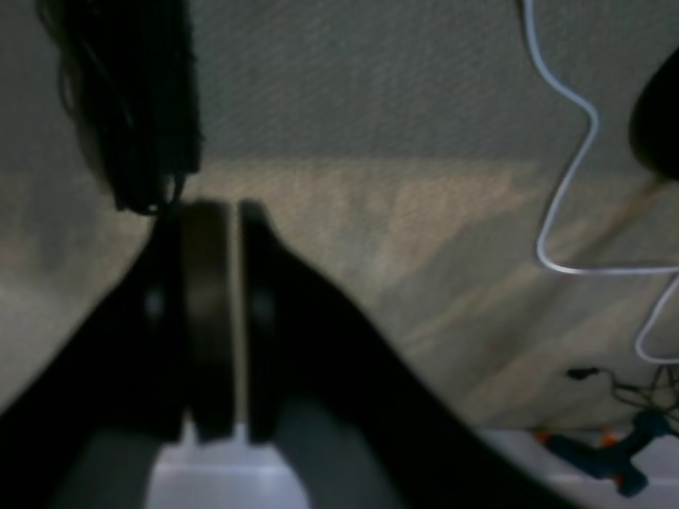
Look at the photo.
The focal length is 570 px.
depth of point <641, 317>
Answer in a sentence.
The distance from the camera to point <641, 317> is 92.8 cm.
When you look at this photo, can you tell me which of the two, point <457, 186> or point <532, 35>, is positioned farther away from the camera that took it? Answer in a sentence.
Of point <457, 186> and point <532, 35>, the camera is farther from point <457, 186>.
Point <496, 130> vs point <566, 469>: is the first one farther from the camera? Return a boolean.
false
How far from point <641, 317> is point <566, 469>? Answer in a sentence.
Point <566, 469> and point <641, 317> sit about 39.7 cm from each other.
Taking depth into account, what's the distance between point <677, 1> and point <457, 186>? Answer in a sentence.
The distance separating point <677, 1> and point <457, 186> is roughly 25.3 cm.
